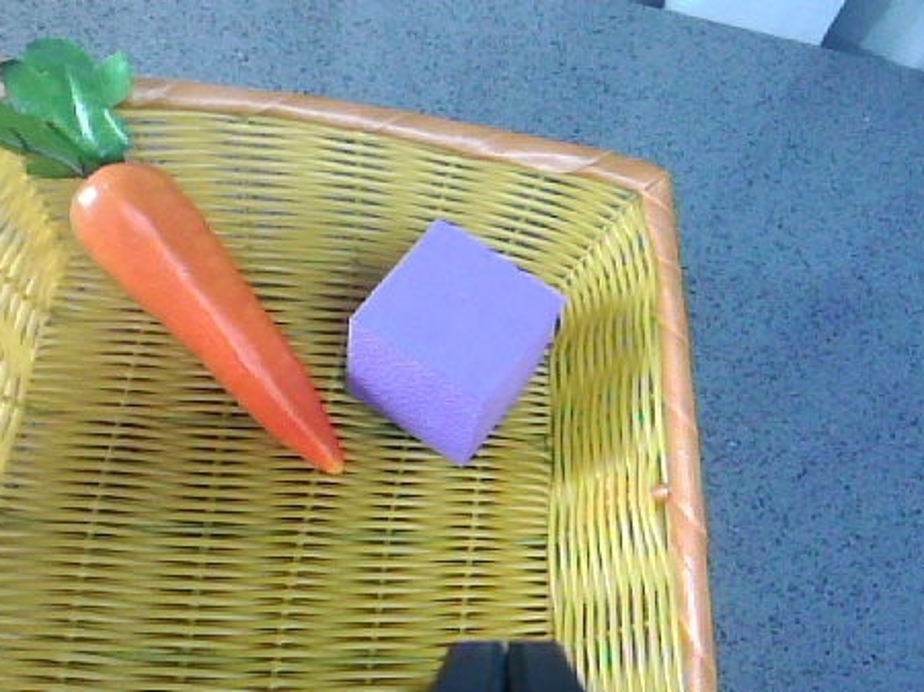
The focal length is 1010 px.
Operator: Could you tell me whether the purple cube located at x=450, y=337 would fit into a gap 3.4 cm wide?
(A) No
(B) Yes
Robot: A
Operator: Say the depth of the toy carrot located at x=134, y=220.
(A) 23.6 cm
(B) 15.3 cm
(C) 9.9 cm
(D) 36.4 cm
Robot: D
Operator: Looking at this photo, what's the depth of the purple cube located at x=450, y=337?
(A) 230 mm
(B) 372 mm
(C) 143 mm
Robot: B
